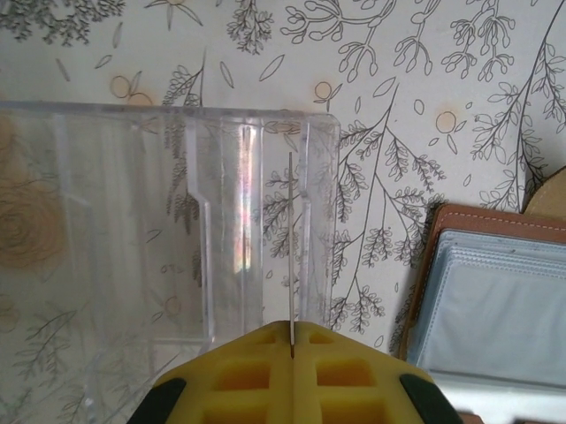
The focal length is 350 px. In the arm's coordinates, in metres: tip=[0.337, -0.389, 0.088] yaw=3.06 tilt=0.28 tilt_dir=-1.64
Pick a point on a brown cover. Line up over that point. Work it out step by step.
Brown cover: pixel (455, 216)
Spot straight below the gripper: (291, 264)
Gap right in the image ~ 0.073 m
Gap up in the image ~ 0.021 m
Image right, in the arm's axes = (cos(yaw), sin(yaw)) = (cos(3.06), sin(3.06)) = (-0.997, 0.082)
Image up, in the arm's axes = (-sin(yaw), cos(yaw)) = (-0.082, -0.997)
Move = gap right * image right + gap up * image up = 0.073 * (-0.997, 0.082) + 0.021 * (-0.082, -0.997) = (-0.075, -0.015) m
Target = tip + move = (0.337, -0.389) + (-0.075, -0.015) = (0.262, -0.404) m
Distance to move = sqrt((-0.075)**2 + (-0.015)**2) = 0.076 m
Lined up before the move (within 0.02 m)? 0.076 >= 0.02, so no
